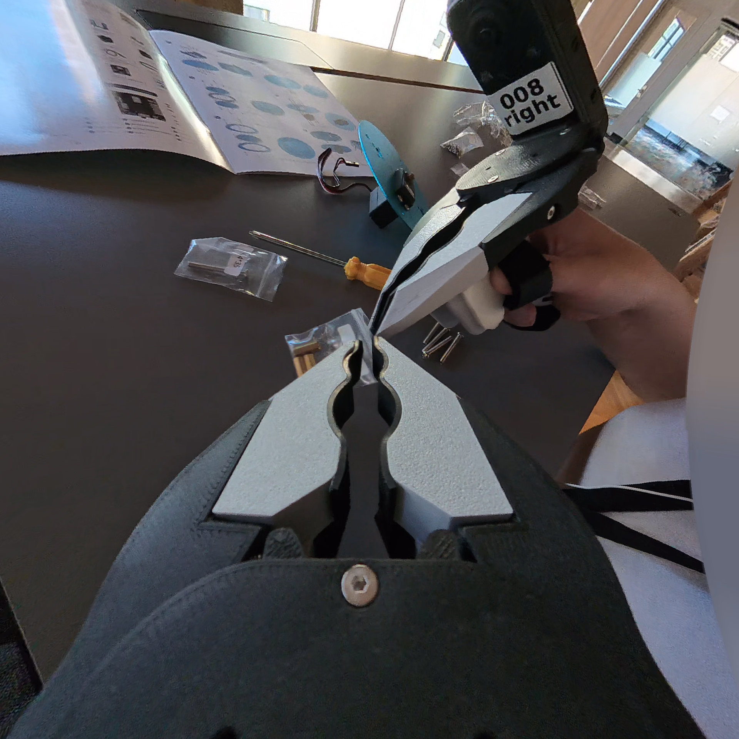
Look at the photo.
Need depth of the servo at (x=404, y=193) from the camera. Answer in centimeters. 27 centimetres
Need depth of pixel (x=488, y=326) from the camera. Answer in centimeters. 18 centimetres
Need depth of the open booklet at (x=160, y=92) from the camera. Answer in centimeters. 28 centimetres
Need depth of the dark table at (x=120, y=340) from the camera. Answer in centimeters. 16 centimetres
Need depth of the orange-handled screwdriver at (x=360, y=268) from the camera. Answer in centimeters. 24 centimetres
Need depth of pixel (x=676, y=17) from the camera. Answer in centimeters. 429 centimetres
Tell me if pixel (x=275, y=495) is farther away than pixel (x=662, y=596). no
